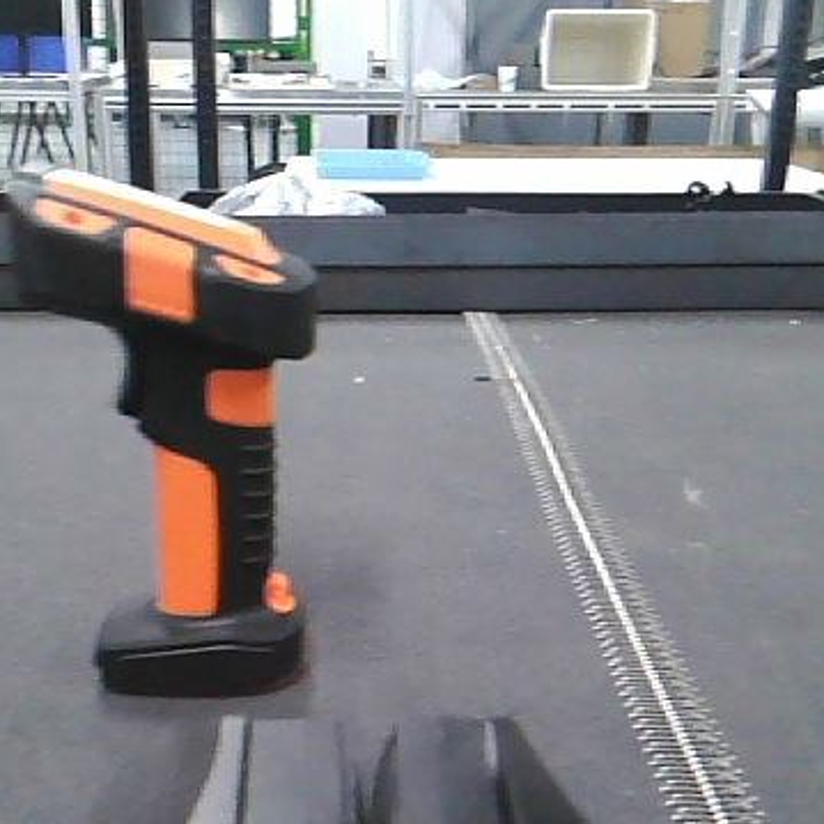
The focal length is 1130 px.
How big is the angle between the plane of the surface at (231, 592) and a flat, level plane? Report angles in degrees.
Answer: 80
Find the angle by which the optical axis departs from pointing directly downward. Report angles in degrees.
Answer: 72
